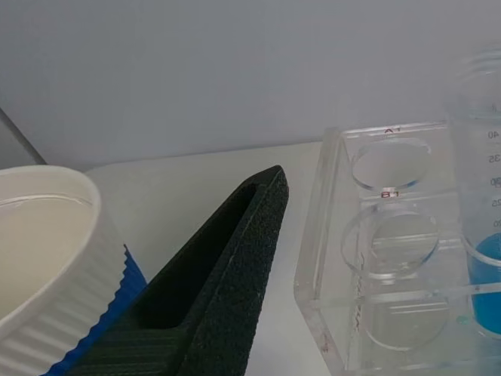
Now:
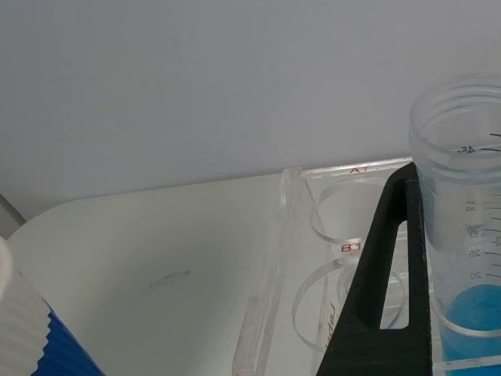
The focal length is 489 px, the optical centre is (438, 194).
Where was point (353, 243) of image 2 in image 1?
[391, 191]
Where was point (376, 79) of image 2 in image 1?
[411, 47]
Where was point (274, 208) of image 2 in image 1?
[313, 164]
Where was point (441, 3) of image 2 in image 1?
out of view
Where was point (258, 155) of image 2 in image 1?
[298, 115]
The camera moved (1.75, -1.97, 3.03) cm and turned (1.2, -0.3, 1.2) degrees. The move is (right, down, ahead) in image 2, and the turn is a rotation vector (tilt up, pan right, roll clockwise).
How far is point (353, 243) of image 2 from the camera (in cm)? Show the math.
In image 1: (391, 191)
Lens distortion: small
Corrected for the turn = (391, 191) rotated by (-1.2, 0.3, -1.2) degrees = (394, 202)
Disparity in x = 394 - 353 = 41 px
Pixels from centre = 394 - 438 = -44 px
Depth = (focal length * move right - pixels from centre * move ahead) / disparity = (489 * 1.75 - (-44) * 3.03) / 41 = (855.75 - (-133.32)) / 41 = 989.07 / 41 = 24.1 cm
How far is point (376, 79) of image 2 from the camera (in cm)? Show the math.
In image 1: (411, 47)
Lens distortion: small
Corrected for the turn = (411, 47) rotated by (-1.2, 0.3, -1.2) degrees = (411, 59)
Disparity in x = 411 - 376 = 35 px
Pixels from centre = 411 - 438 = -27 px
Depth = (focal length * move right - pixels from centre * move ahead) / disparity = (489 * 1.75 - (-27) * 3.03) / 35 = (855.75 - (-81.81)) / 35 = 937.56 / 35 = 26.8 cm
